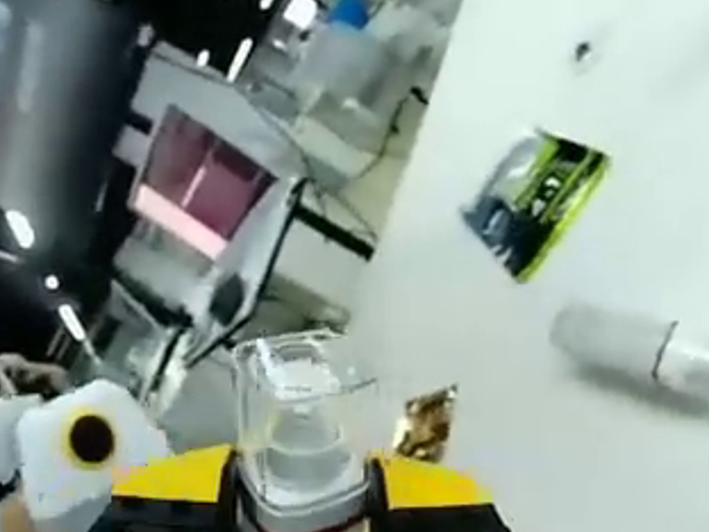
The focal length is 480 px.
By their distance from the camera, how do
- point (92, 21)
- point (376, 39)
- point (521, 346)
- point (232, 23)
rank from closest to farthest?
point (521, 346) < point (92, 21) < point (376, 39) < point (232, 23)

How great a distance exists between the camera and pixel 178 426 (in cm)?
169.9

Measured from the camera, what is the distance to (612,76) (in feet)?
1.119

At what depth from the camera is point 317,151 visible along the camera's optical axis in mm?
3782

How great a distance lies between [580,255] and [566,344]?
8.7 centimetres

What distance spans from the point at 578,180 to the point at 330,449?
1.002 feet

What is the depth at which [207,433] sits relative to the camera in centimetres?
174.0

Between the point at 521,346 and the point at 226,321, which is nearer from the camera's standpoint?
the point at 521,346

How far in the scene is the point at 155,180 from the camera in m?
0.824

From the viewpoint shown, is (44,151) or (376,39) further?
(376,39)

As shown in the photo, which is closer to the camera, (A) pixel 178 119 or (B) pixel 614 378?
(B) pixel 614 378

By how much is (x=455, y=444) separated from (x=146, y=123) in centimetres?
76.7

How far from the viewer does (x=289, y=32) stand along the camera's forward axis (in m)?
4.925

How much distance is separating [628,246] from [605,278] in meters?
0.024

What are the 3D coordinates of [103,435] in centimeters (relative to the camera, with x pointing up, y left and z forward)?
(-7.5, 10.5, 17.8)

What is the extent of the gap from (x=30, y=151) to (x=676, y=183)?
935 mm

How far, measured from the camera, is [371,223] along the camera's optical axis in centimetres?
302.2

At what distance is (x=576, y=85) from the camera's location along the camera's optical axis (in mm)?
389

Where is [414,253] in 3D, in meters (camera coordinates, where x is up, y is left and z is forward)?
(0.013, -0.068, 0.538)

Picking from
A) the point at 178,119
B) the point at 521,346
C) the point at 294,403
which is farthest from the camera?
the point at 178,119

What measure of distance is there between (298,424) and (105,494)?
13.4 centimetres

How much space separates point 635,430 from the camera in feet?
0.645

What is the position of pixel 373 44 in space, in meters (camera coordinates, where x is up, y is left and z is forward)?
(1.293, -0.143, 2.621)
